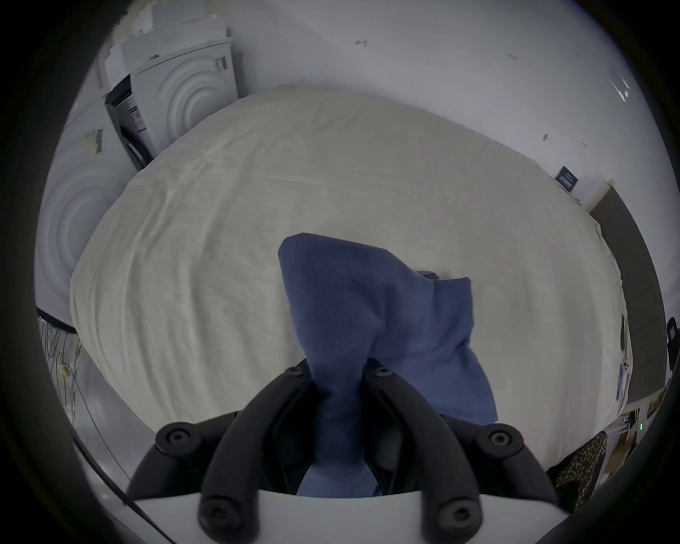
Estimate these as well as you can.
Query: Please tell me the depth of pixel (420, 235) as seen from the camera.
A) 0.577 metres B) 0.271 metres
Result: B) 0.271 metres
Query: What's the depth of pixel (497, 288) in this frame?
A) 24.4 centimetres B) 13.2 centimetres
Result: A) 24.4 centimetres
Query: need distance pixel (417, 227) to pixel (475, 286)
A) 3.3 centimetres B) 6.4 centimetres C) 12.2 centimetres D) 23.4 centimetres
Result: C) 12.2 centimetres
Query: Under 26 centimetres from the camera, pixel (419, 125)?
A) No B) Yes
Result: A) No
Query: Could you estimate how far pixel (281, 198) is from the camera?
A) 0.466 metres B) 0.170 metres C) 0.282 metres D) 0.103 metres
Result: C) 0.282 metres
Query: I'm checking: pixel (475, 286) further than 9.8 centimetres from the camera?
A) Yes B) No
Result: A) Yes
